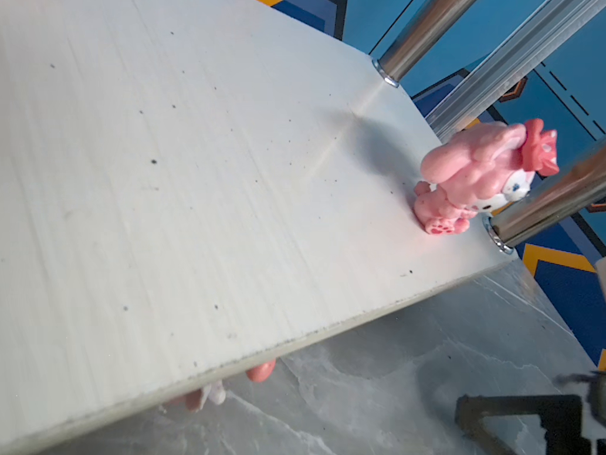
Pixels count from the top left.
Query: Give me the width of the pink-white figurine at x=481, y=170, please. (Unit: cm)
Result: 4.1
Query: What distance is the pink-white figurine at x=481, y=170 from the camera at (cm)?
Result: 19.3
